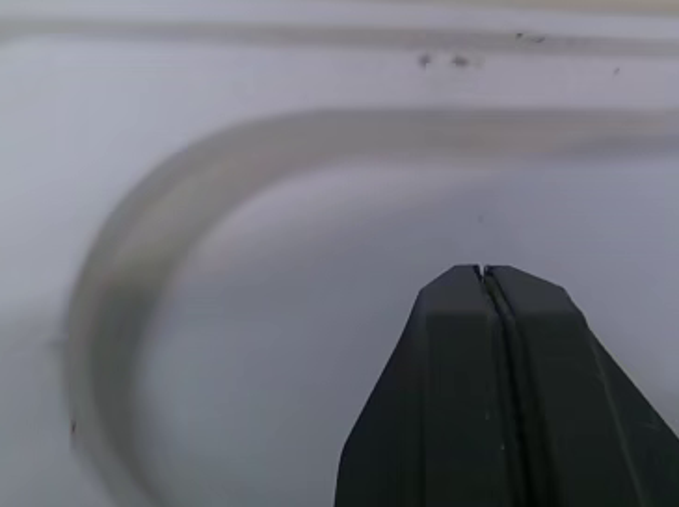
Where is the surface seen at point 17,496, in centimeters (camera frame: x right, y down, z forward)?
(-3.5, 2.6, 8.4)

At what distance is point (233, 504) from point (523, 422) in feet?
0.135

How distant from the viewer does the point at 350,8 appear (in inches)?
4.21

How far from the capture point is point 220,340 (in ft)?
0.311

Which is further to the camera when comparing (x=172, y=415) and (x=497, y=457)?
(x=172, y=415)

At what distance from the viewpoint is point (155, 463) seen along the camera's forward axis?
0.292 feet

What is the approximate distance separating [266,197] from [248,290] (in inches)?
0.50

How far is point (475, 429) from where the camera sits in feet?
0.209

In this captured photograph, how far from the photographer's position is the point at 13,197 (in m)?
0.090

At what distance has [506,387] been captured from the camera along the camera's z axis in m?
0.069

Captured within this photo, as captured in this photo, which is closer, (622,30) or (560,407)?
(560,407)

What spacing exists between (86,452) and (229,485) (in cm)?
1.7

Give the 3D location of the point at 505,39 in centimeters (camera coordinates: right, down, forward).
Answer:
(2.5, -3.2, 10.9)

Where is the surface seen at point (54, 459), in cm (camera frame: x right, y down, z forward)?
(-3.1, 2.3, 8.5)

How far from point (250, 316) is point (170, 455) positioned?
19 mm

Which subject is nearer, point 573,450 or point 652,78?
point 573,450

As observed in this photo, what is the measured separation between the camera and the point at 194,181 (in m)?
0.096

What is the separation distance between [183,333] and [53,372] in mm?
15

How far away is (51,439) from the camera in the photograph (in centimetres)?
8.6

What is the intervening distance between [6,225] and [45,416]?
2.3 cm

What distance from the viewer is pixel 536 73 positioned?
0.108 meters
